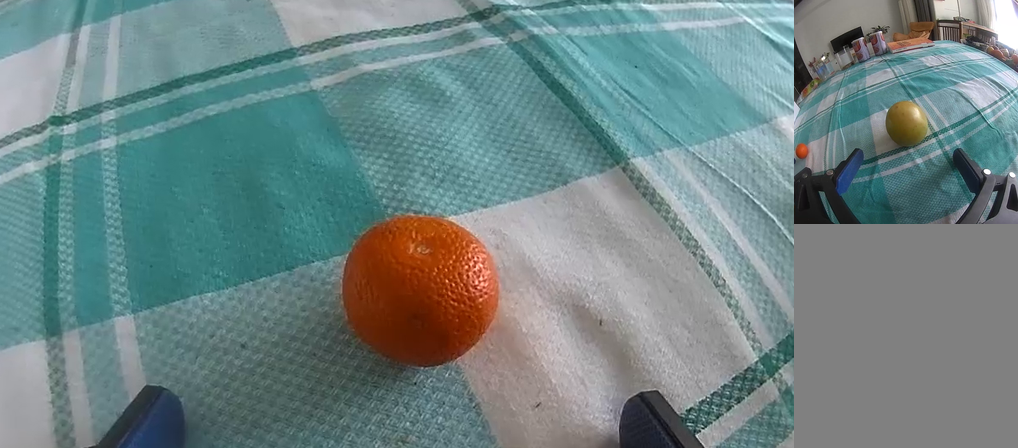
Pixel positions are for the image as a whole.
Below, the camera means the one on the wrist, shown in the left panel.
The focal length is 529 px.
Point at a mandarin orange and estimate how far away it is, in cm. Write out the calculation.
Location: (420, 288)
Edge pixels: (342, 290), (498, 290)
Span in pixels = 498 - 342 = 156 px
Physical span ≈ 3.3 cm
Distance from the camera = focal length * physical span / span in pixels = 529 * 3.3 / 156 = 11.2 cm
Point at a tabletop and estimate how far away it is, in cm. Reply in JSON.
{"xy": [319, 35], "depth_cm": 19.9}
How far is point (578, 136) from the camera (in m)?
0.168
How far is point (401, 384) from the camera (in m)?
0.117
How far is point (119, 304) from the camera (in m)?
0.125
